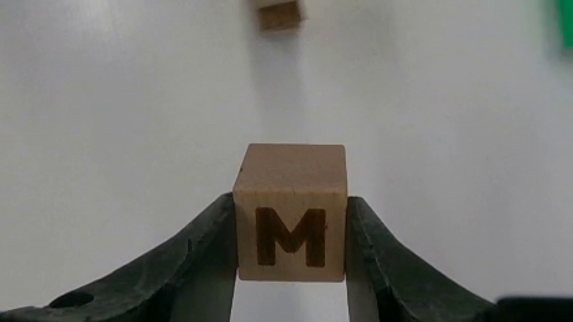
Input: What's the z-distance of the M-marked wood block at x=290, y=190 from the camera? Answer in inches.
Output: 5.1
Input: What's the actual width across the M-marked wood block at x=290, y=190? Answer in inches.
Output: 1.1
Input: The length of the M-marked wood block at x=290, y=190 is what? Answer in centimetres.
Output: 4.0
